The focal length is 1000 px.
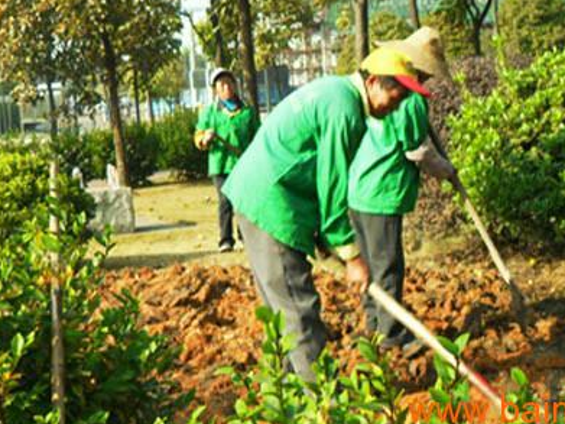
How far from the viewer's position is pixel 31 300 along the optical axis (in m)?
3.07

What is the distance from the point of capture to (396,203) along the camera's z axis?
18.7 feet

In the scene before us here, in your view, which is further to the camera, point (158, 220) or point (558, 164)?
point (158, 220)

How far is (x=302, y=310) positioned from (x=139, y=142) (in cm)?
1756

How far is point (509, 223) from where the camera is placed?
6799 millimetres

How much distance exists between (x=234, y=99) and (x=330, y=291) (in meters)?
3.22

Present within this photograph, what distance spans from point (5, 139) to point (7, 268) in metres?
13.9

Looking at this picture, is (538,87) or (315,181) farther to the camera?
(538,87)

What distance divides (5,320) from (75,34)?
653 inches

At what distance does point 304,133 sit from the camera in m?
4.31

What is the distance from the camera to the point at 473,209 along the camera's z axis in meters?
6.45

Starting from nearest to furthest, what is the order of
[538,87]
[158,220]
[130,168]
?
[538,87], [158,220], [130,168]

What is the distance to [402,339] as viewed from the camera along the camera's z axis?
18.2 feet

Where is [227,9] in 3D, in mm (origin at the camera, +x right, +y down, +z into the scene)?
(-1006, -3708, 18265)

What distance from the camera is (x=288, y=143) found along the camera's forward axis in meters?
4.36

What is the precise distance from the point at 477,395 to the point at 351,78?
1582mm

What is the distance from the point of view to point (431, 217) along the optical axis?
340 inches

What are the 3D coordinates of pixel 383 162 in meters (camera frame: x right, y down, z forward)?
(0.58, -0.28, 5.71)

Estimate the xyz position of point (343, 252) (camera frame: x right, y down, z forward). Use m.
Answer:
(0.26, 0.17, 4.24)

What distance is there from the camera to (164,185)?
20828 millimetres

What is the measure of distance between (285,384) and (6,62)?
20665 millimetres

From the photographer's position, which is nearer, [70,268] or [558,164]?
[70,268]

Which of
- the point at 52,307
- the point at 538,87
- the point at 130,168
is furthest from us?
the point at 130,168
